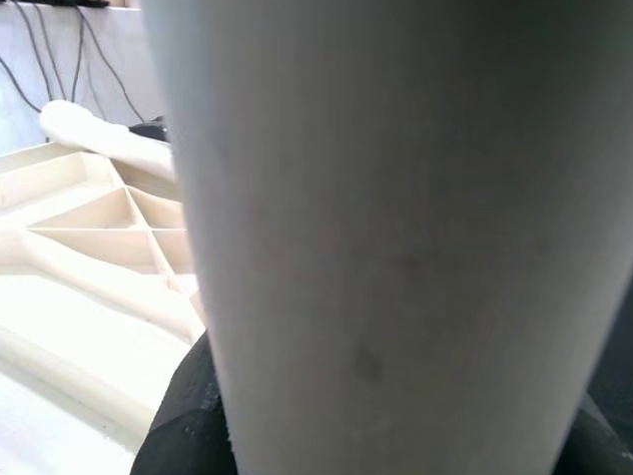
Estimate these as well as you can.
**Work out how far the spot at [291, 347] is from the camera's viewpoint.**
52 millimetres

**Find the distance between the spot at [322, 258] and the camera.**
46 millimetres

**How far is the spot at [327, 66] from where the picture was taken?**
39 millimetres

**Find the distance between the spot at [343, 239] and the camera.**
45 millimetres

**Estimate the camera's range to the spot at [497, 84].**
37 millimetres

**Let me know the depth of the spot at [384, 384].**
50 millimetres

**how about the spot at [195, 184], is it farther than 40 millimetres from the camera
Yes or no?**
yes

